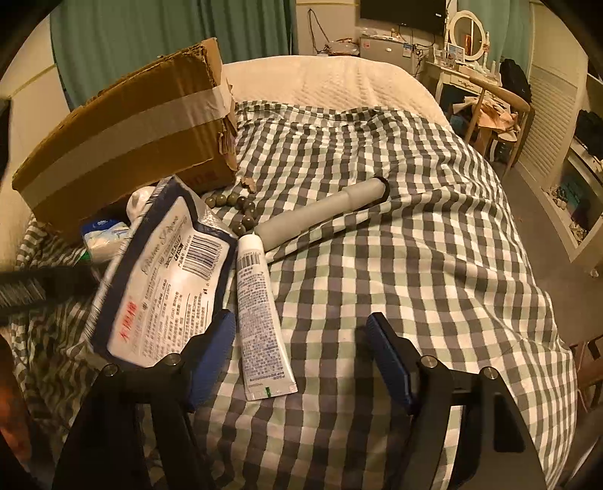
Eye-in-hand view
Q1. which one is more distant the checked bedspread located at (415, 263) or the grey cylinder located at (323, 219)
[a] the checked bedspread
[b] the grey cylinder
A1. b

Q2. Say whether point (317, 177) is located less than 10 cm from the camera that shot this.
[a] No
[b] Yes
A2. a

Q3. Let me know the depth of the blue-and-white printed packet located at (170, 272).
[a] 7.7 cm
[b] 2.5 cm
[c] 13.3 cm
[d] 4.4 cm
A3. c

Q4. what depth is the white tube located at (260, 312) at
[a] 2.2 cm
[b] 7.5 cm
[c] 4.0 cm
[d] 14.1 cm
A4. d

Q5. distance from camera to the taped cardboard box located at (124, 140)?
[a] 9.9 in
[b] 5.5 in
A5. b

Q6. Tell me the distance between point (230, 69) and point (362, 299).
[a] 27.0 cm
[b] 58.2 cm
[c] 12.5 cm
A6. b

